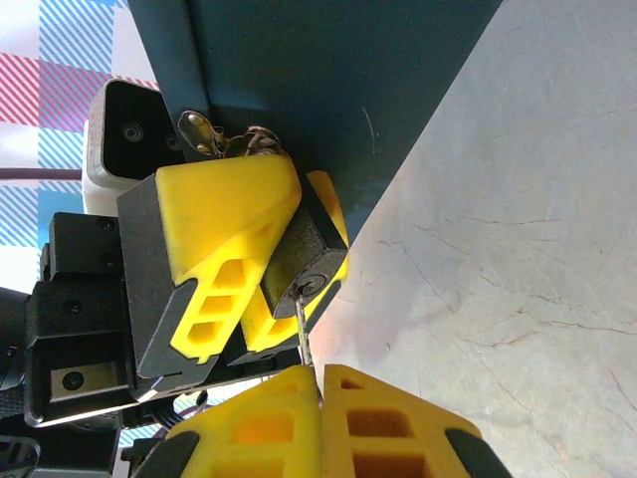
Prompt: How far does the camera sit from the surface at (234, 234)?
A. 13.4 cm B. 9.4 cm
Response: B.

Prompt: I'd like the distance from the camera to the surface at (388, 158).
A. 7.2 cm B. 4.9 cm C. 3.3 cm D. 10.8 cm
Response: D.

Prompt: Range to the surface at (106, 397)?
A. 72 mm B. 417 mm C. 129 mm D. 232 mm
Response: C.

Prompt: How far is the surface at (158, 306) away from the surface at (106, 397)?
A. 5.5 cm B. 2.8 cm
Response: A.

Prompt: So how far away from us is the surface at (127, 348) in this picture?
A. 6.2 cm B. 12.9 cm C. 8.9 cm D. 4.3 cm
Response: B.

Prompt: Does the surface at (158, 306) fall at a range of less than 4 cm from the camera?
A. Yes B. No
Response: B.

